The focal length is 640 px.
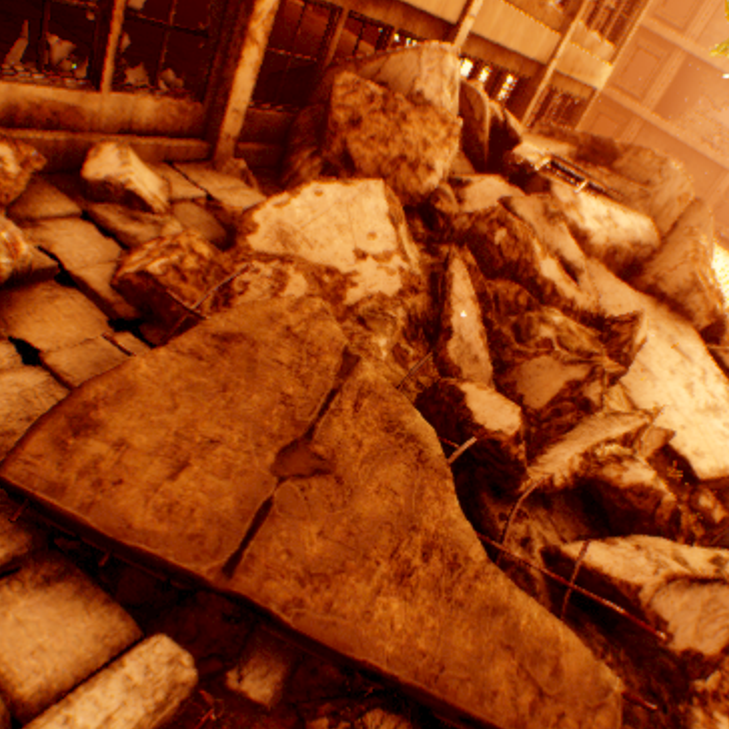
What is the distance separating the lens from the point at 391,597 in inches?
143

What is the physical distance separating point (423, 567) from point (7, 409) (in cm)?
313

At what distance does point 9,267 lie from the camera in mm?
5226

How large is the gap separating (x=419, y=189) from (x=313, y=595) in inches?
254

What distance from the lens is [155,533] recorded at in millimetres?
3497

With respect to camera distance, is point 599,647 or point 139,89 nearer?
point 599,647

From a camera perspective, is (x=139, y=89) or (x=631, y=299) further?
(x=631, y=299)

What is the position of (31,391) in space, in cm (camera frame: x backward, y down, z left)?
(-491, 23, 242)

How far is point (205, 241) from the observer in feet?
21.2

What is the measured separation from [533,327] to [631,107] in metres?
28.6

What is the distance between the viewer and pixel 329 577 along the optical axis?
360cm

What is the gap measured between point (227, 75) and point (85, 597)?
7.05 m

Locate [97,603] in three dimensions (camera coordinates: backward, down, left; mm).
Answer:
(-3611, 1360, 1489)

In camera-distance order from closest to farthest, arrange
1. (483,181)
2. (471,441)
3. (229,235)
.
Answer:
(471,441) → (229,235) → (483,181)

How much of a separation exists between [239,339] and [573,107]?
19.3 m

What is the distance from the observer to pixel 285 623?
3.43 m

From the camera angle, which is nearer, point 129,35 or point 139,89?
point 139,89

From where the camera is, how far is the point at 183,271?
604cm

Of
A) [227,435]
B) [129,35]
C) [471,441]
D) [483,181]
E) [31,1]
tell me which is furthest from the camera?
[129,35]

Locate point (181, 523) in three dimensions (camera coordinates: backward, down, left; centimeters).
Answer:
(-356, 90, 100)

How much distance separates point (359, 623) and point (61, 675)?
1525mm

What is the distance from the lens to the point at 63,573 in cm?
369

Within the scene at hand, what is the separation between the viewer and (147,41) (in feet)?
38.7
